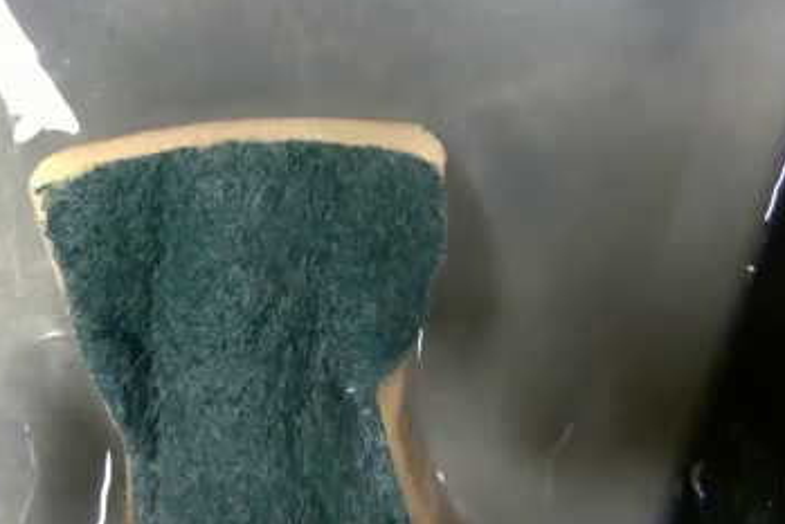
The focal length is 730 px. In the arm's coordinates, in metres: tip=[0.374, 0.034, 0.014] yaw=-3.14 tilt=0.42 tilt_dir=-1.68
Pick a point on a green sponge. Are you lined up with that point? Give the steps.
Green sponge: pixel (239, 356)
Where the gripper would land: (333, 457)
Error right in the picture ~ -0.011 m
Error up in the picture ~ 0.014 m
Picture right, in the arm's axes = (cos(yaw), sin(yaw)) = (cos(-3.14), sin(-3.14)) = (-1.000, -0.002)
Picture up, in the arm's axes = (-sin(yaw), cos(yaw)) = (0.002, -1.000)
Move = error right * picture right + error up * picture up = -0.011 * (-1.000, -0.002) + 0.014 * (0.002, -1.000) = (0.011, -0.014) m
Goal = tip + move = (0.374, 0.034) + (0.011, -0.014) = (0.385, 0.020) m
Length of the move = sqrt(0.011**2 + (-0.014)**2) = 0.018 m
Lined up (within 0.02 m)? 0.018 < 0.02, so yes
